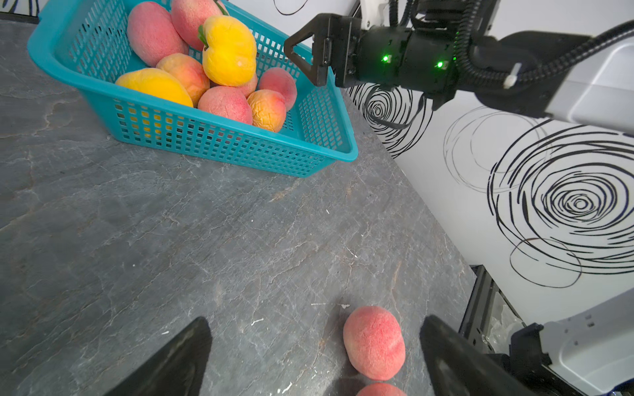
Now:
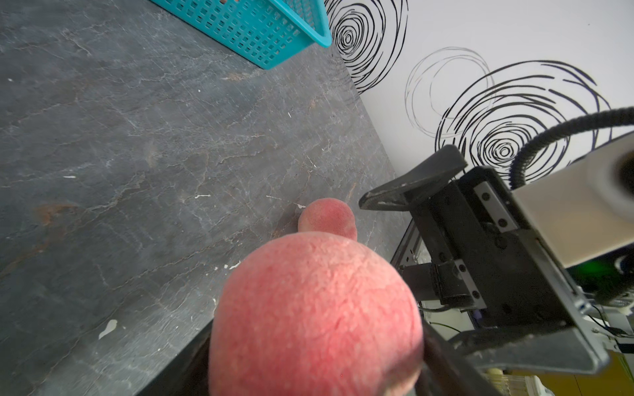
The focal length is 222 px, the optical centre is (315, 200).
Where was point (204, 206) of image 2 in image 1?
[259, 331]
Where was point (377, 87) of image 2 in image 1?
[413, 149]
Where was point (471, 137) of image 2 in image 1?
[531, 190]
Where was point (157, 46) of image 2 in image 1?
[221, 195]
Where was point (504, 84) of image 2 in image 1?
[560, 134]
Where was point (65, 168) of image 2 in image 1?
[163, 326]
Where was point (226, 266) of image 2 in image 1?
[279, 391]
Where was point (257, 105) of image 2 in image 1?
[298, 214]
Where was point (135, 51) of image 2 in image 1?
[207, 207]
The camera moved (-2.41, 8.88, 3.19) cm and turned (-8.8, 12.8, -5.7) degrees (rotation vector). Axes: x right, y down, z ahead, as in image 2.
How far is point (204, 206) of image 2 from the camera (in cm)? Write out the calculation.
Same point in image 1: (259, 331)
Lens distortion: small, but non-square pixels can throw off triangulation
Depth by eye ≈ 22.4 cm
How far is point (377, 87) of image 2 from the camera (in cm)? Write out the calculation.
Same point in image 1: (413, 149)
Lens distortion: small, but non-square pixels can throw off triangulation
Depth by eye ≈ 65.1 cm
